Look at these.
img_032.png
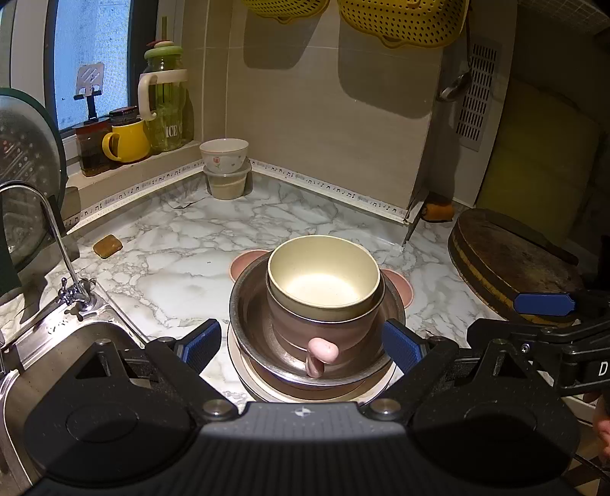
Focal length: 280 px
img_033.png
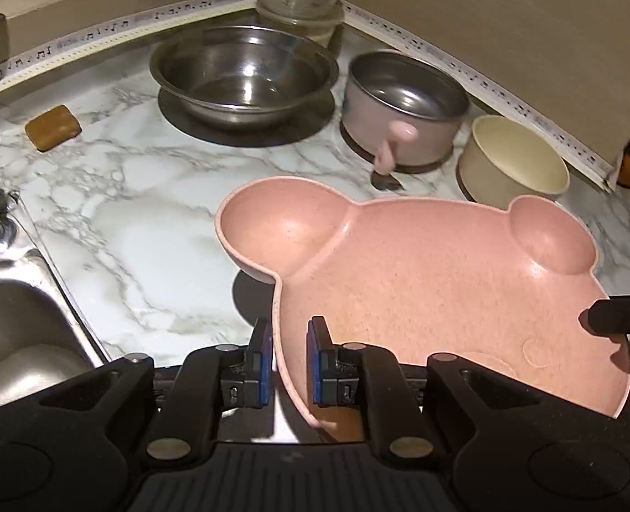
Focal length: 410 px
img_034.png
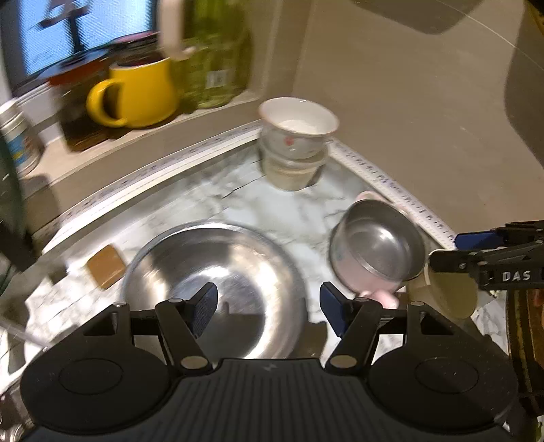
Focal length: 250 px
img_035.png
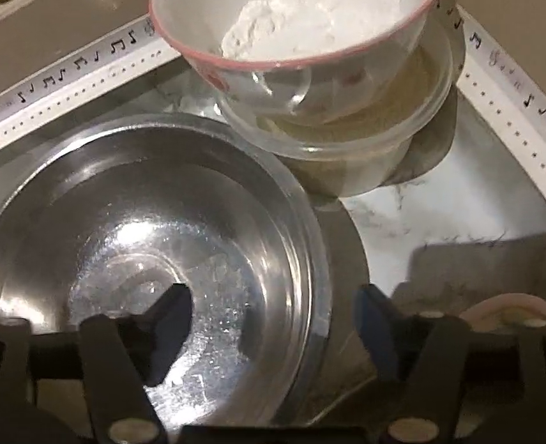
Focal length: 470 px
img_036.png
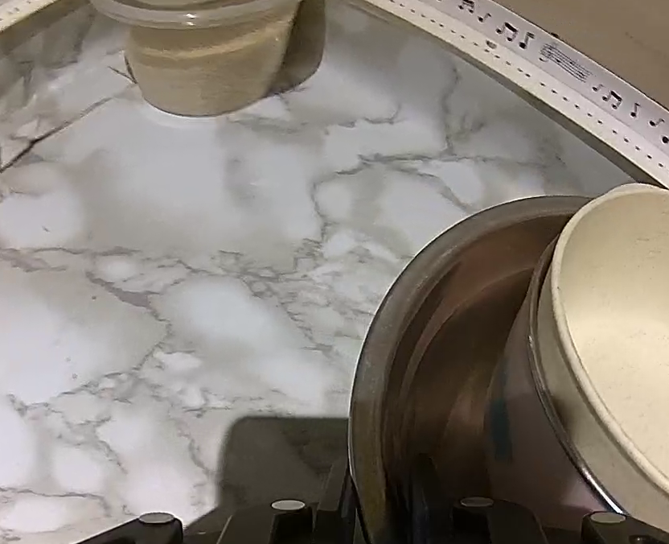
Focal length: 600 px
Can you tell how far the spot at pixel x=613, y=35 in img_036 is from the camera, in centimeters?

The depth is 21.9 cm.

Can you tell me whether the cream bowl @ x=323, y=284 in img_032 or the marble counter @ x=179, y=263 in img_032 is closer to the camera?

The cream bowl is closer.

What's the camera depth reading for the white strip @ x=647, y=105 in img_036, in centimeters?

Looks like 22.4 cm.

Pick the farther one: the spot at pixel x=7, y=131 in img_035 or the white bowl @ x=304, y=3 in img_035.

The spot at pixel x=7, y=131 in img_035, by depth.

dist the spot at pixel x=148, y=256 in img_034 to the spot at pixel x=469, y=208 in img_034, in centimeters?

Roughly 41.7 cm in a straight line.

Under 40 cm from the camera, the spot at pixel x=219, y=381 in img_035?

yes

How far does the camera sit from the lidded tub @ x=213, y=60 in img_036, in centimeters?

About 26.2 cm from the camera.

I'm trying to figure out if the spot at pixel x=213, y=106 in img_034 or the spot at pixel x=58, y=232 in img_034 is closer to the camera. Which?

The spot at pixel x=58, y=232 in img_034 is nearer.

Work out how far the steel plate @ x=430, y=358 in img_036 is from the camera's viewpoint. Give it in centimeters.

Around 15.4 cm.

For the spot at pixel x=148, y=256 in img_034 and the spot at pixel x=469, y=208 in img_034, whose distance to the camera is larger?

The spot at pixel x=469, y=208 in img_034, I'd say.

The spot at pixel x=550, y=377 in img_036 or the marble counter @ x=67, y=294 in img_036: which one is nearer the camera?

The spot at pixel x=550, y=377 in img_036, it seems.

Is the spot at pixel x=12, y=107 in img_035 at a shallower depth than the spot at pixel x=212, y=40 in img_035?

no

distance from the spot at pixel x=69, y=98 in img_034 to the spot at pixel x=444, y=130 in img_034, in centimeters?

44.9 cm

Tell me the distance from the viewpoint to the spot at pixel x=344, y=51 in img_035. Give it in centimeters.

Somewhere near 13.2 cm.

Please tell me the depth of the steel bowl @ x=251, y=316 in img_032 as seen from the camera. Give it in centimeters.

29.8 cm.

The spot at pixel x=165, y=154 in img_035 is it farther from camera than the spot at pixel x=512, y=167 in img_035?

yes

